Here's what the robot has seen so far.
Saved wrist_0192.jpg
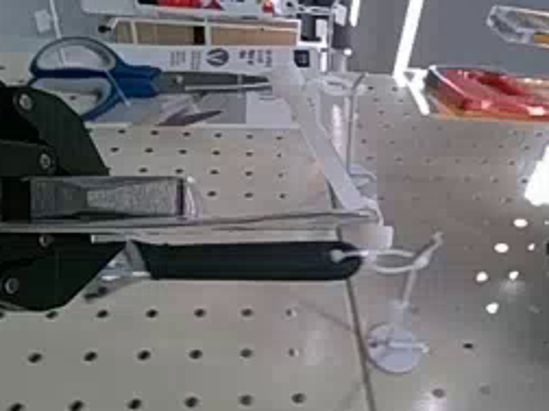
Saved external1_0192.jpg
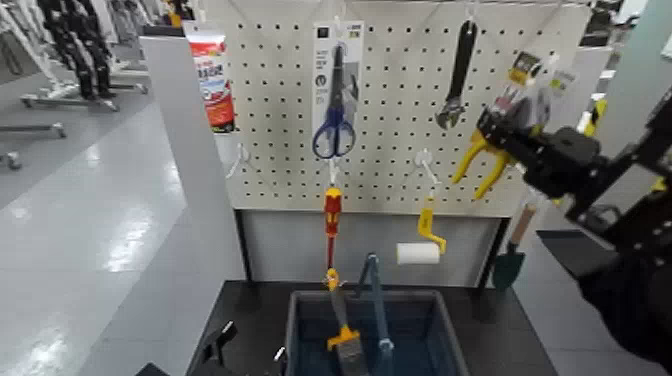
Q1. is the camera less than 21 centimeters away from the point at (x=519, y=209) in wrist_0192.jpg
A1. No

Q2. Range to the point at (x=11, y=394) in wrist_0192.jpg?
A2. About 25.6 centimeters

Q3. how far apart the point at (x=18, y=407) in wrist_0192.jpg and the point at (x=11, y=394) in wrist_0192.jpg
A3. About 0.8 centimeters

